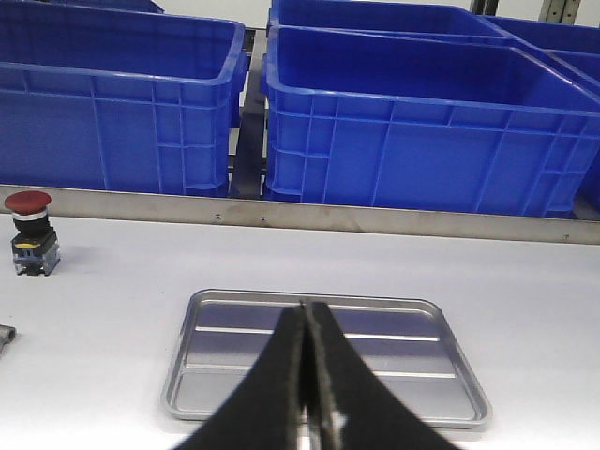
Q1. How far does the hand need to go straight ahead to be even with the grey metal tray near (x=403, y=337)? Answer in m. Format: JSON
A1. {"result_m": 0.252}

Q2. Work out how far left or right the grey metal tray is from the claw. Answer in m. Format: JSON Use signs: + is left.
A2. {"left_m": -0.090}

